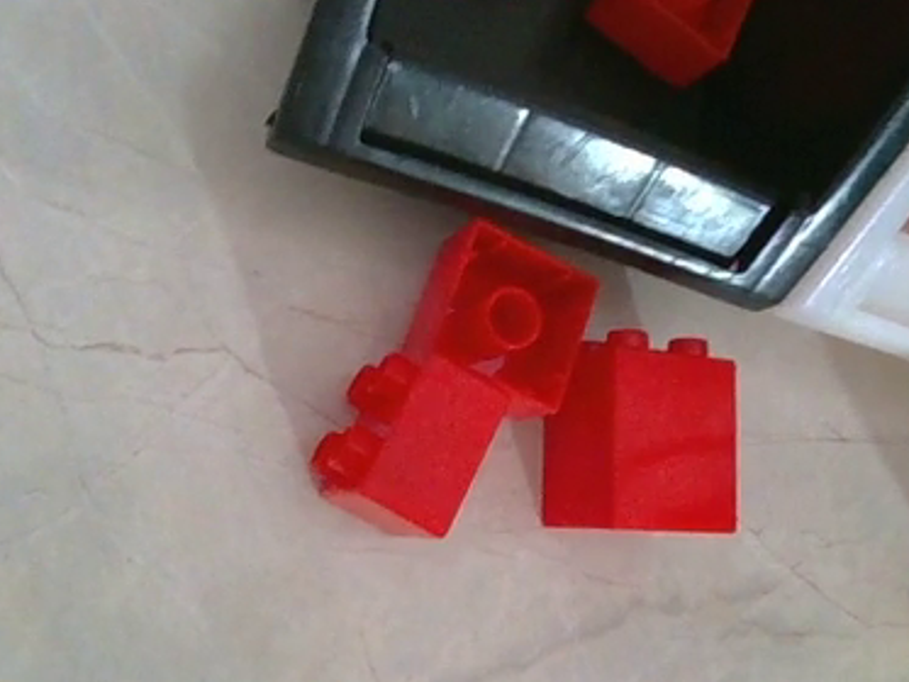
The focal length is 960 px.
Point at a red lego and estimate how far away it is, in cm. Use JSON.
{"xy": [644, 432], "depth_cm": 19.9}
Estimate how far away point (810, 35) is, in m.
0.22
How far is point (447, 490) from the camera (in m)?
0.18
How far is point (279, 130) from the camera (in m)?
0.17
